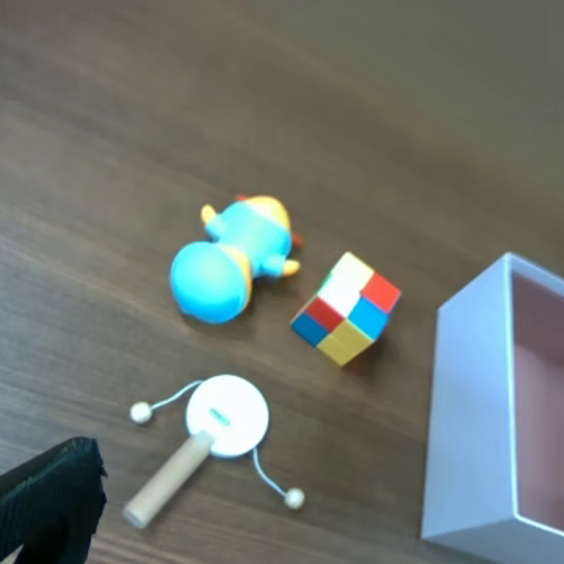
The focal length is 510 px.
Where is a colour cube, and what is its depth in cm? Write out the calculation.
Position in the image: (340, 320)
Edge pixels: (319, 349), (377, 275)
Apparent span = √((377 − 319)² + (349 − 275)²) = 94 px
True span ≈ 6.7 cm
Distance = focal length × true span ÷ apparent span = 510 × 6.7 ÷ 94 = 36.4 cm
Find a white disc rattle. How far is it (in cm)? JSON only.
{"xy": [226, 409], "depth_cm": 31.1}
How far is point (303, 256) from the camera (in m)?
0.411
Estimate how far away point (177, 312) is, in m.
0.339
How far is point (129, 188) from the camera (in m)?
0.373
